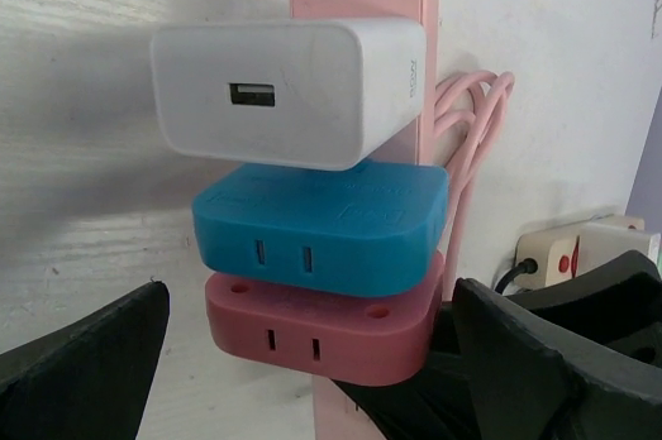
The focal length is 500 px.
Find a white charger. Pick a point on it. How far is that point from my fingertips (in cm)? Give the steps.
Where the fingertips would meet: at (311, 289), depth: about 14.8 cm
White charger: at (284, 92), depth: about 11.0 cm
Forward = object depth - fingertip depth = 11.0 - 14.8 = -3.8 cm
Right of the fingertips: about -0.4 cm
Down from the fingertips: about -5.0 cm
Total distance = sqrt(forward^2 + right^2 + down^2) = sqrt((-3.8)^2 + (-0.4)^2 + (-5.0)^2) = 6.3 cm
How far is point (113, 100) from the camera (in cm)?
17.0
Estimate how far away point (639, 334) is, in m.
0.15
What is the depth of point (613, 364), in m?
0.08
